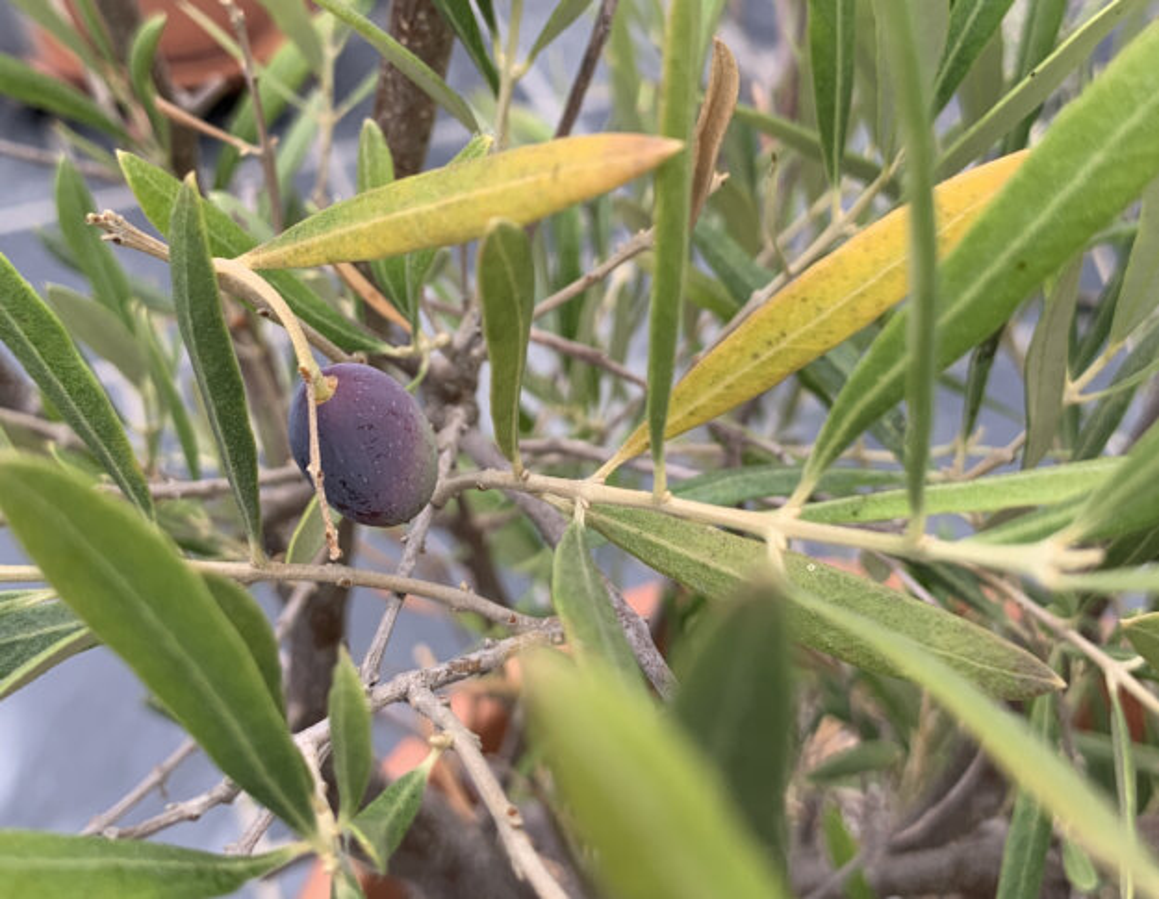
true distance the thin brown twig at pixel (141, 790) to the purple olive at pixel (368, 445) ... 0.093 m
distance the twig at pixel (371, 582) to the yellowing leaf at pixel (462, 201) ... 0.051 m
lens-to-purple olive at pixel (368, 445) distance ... 0.189 m
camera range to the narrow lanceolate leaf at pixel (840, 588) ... 0.179 m
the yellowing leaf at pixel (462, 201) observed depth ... 0.159 m
